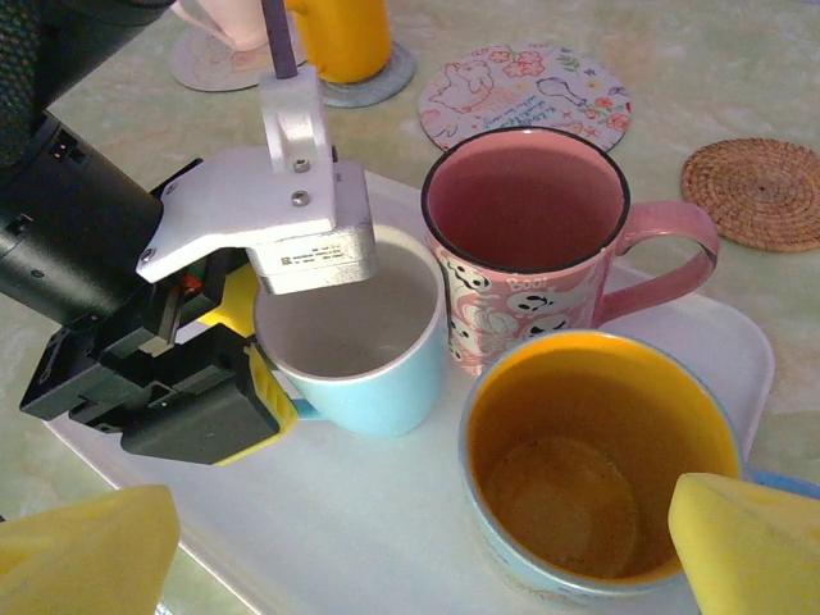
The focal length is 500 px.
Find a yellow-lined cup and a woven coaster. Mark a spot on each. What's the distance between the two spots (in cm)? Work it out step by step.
Yellow-lined cup: pixel (577, 436), depth ≈ 25.3 cm
Woven coaster: pixel (759, 192), depth ≈ 34.2 cm
Offset across the image ≈ 21.3 cm
Depth offset = 34.2 − 25.3 = 8.9 cm
Straight-line distance = √(offset across the image² + depth offset²) = √(21.3² + 8.9²) = 23.1 cm
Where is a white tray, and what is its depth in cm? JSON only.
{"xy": [385, 513], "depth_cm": 26.2}
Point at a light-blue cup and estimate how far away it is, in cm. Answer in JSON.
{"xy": [372, 404], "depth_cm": 21.7}
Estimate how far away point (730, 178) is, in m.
0.35
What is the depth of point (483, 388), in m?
0.17
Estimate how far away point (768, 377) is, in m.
0.27
